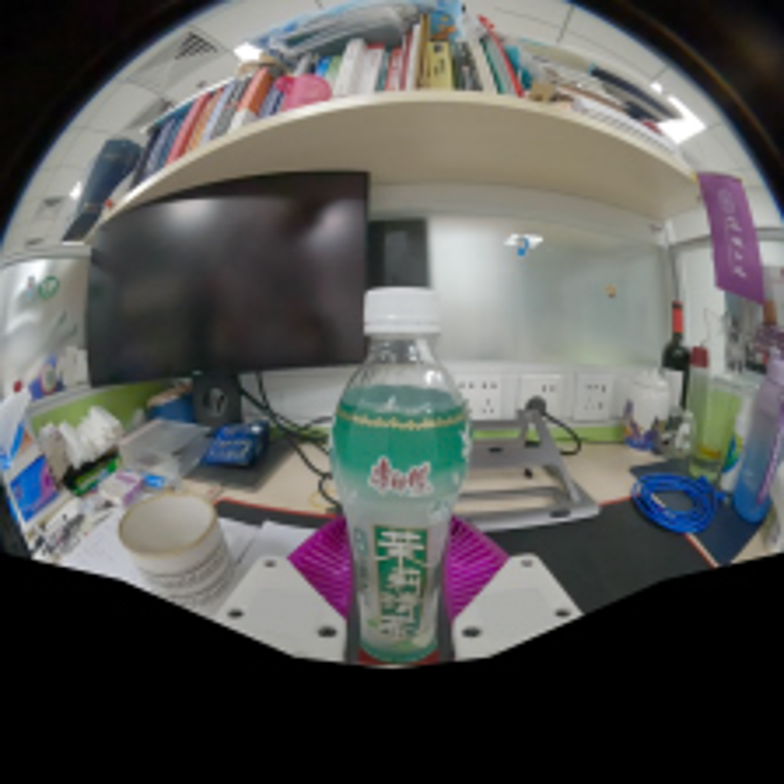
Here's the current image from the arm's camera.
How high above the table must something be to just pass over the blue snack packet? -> It reaches 6.3 centimetres.
